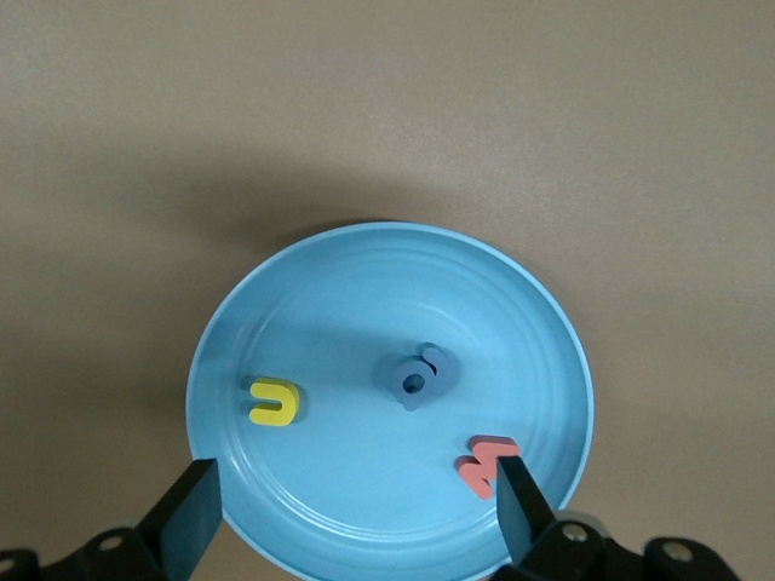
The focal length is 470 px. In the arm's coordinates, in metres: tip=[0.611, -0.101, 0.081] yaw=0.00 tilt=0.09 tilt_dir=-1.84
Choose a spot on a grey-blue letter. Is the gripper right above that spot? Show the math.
Grey-blue letter: at (420, 377)
Spot straight below the gripper: (371, 376)
Error right in the picture: about 0.026 m
Error up in the picture: about 0.001 m
Picture right, in the arm's axes = (cos(yaw), sin(yaw)) = (cos(0.00), sin(0.00)) = (1.000, 0.000)
Picture up, in the arm's axes = (-sin(yaw), cos(yaw)) = (0.000, 1.000)
Move = error right * picture right + error up * picture up = 0.026 * (1.000, 0.000) + 0.001 * (0.000, 1.000) = (0.026, 0.001) m
Goal = tip + move = (0.611, -0.101) + (0.026, 0.001) = (0.637, -0.100) m
Length of the move = sqrt(0.026^2 + 0.001^2) = 0.026 m
Lined up (within 0.02 m)? 0.026 >= 0.02, so no
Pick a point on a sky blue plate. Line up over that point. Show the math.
Sky blue plate: at (388, 280)
Spot straight below the gripper: (371, 376)
Error right in the picture: about 0.010 m
Error up in the picture: about 0.051 m
Picture right, in the arm's axes = (cos(yaw), sin(yaw)) = (cos(0.00), sin(0.00)) = (1.000, 0.000)
Picture up, in the arm's axes = (-sin(yaw), cos(yaw)) = (0.000, 1.000)
Move = error right * picture right + error up * picture up = 0.010 * (1.000, 0.000) + 0.051 * (0.000, 1.000) = (0.010, 0.051) m
Goal = tip + move = (0.611, -0.101) + (0.010, 0.051) = (0.621, -0.050) m
Length of the move = sqrt(0.010^2 + 0.051^2) = 0.052 m
Lined up already (within 0.02 m)? 0.052 >= 0.02, so no
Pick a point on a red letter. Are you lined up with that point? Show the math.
Red letter: at (487, 461)
Spot straight below the gripper: (371, 376)
Error right in the picture: about 0.061 m
Error up in the picture: about -0.046 m
Picture right, in the arm's axes = (cos(yaw), sin(yaw)) = (cos(0.00), sin(0.00)) = (1.000, 0.000)
Picture up, in the arm's axes = (-sin(yaw), cos(yaw)) = (0.000, 1.000)
Move = error right * picture right + error up * picture up = 0.061 * (1.000, 0.000) + (-0.046) * (0.000, 1.000) = (0.061, -0.046) m
Goal = tip + move = (0.611, -0.101) + (0.061, -0.046) = (0.672, -0.147) m
Length of the move = sqrt(0.061^2 + (-0.046)^2) = 0.076 m
Lined up (within 0.02 m)? 0.076 >= 0.02, so no
